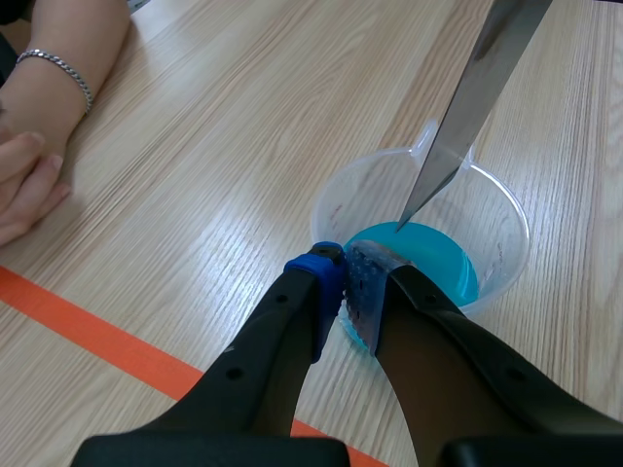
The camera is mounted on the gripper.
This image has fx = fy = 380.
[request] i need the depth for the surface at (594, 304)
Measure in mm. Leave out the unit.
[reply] 229
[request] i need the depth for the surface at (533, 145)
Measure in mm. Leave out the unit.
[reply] 306
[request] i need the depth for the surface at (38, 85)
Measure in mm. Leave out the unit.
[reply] 331
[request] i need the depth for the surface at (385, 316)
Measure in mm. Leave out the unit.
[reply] 95
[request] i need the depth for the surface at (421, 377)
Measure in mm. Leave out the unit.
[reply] 84
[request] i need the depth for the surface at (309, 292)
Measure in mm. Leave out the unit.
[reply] 95
